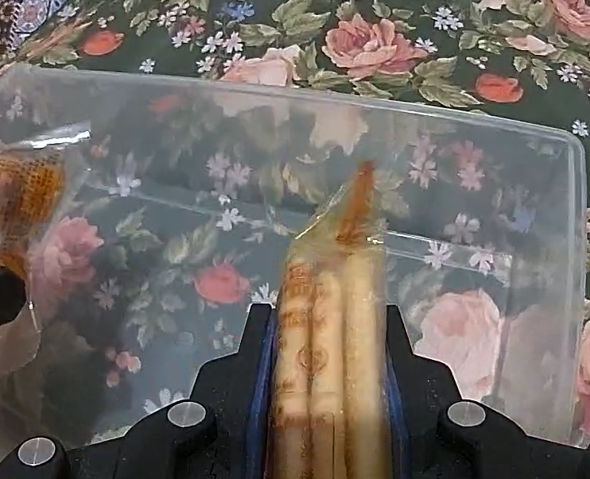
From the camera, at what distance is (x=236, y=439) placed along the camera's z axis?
0.078 m

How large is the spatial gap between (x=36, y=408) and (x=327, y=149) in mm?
170

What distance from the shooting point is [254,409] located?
84 millimetres

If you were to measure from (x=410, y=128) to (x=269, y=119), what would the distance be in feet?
0.174

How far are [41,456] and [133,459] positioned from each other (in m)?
0.016

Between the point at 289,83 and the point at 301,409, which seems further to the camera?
the point at 289,83

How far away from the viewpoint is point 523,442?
2.68 inches

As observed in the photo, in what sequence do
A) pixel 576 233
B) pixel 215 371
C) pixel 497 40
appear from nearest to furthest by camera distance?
pixel 215 371
pixel 576 233
pixel 497 40

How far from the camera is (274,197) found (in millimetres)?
231

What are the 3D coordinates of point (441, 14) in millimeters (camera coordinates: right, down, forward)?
(100, -153, 300)

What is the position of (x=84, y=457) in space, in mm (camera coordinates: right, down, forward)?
(-35, 37, 71)

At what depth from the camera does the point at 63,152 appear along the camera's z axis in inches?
6.29

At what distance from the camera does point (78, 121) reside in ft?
0.707

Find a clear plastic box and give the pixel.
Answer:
(492, 130)

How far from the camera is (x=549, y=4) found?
0.296 metres

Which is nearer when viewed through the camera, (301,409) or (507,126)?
(301,409)

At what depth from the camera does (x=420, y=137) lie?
160 millimetres

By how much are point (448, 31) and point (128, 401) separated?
283 millimetres
